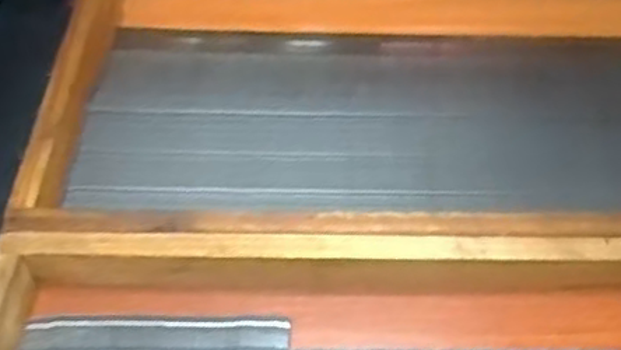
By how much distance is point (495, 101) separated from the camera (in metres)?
0.465

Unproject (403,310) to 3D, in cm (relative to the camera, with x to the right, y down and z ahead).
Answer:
(4.3, 6.3, 39.4)

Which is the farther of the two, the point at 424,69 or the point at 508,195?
the point at 424,69

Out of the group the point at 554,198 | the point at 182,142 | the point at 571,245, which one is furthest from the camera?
the point at 182,142

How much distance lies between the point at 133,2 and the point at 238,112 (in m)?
0.106

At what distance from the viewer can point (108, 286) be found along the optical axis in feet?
1.364

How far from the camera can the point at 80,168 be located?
0.451 meters

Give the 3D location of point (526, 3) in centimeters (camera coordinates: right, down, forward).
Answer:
(13.0, -10.4, 50.0)

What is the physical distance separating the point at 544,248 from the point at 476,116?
106mm

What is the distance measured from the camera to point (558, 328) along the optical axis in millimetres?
385

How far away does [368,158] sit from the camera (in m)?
0.446

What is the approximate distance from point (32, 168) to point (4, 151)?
47 millimetres

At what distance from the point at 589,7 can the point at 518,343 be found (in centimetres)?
22.5

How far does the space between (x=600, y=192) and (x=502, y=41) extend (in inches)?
5.06

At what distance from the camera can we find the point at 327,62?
490mm

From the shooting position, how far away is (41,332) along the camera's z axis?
0.402 metres

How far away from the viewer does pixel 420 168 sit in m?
0.439

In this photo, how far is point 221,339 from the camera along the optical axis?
39.1 cm

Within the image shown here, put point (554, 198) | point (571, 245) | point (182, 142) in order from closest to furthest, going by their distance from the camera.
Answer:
point (571, 245) < point (554, 198) < point (182, 142)

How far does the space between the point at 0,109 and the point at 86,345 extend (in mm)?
149

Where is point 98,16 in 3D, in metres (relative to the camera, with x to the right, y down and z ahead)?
(-0.114, -0.087, 0.492)

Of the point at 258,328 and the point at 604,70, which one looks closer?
the point at 258,328
